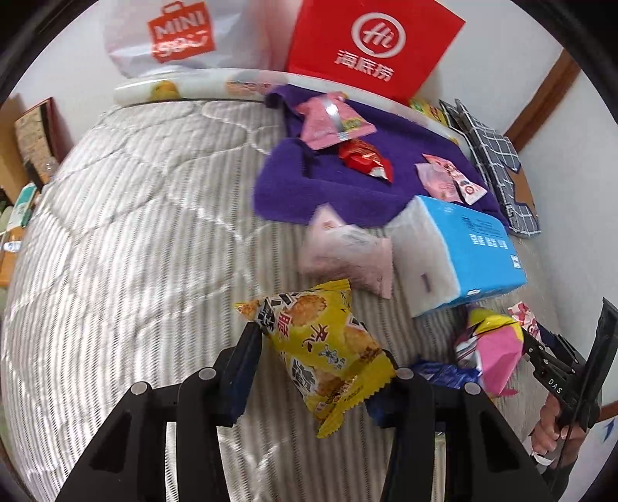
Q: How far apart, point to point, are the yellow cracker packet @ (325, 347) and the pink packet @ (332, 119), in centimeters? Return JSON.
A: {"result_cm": 22.0}
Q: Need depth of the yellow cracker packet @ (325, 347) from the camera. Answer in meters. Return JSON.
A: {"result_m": 0.082}
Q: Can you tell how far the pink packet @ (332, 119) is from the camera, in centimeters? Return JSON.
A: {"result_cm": 20.7}
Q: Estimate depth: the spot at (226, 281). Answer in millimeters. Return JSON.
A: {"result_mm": 153}
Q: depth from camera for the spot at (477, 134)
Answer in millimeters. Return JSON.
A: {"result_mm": 315}
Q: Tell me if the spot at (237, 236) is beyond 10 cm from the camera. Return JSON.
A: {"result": true}
